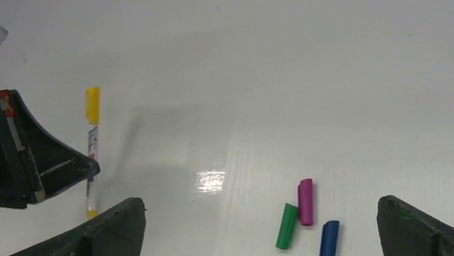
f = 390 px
1. If a push sent the green cap seen at (290, 213) sliding toward the yellow cap seen at (93, 93), which direction would it head from the camera's viewpoint, left or right?
left
2. Taking x as the pixel column, increasing rightward, which object would argmin over x return: the green cap seen at (290, 213) or the yellow cap seen at (93, 93)?
the yellow cap
3. Would the horizontal pixel coordinate of the centre be smaller than that of the magenta cap seen at (306, 187)?
yes
4. If a banner gradually covered the image from the top down, which of the yellow cap seen at (93, 93) or the magenta cap seen at (306, 187) would be hidden first?
the yellow cap
5. Rotate the picture 90 degrees anticlockwise: which edge, bottom or top, is the magenta cap seen at (306, 187) now closer to?
top
